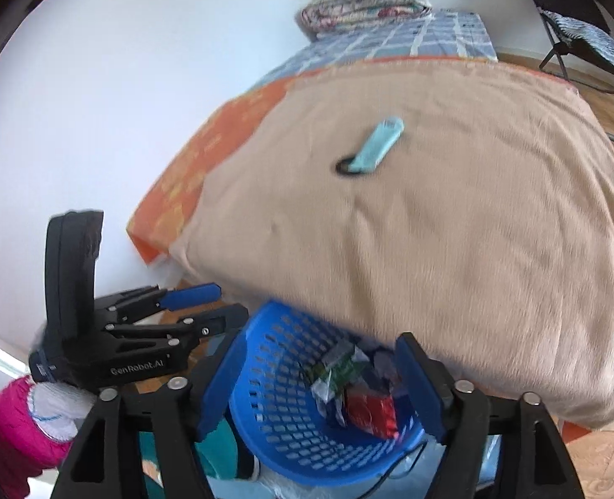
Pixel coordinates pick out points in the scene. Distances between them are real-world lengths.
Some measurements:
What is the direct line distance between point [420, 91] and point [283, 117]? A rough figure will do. I get 11 inches.
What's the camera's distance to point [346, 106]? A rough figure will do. Roughly 15 inches.
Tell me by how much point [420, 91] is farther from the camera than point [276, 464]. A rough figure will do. Roughly 5 inches.
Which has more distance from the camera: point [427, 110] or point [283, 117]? Point [283, 117] is the farther one.
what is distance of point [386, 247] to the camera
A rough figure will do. 9 inches or so.
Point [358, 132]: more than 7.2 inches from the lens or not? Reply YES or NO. YES.
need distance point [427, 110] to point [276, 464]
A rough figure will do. Approximately 19 inches.
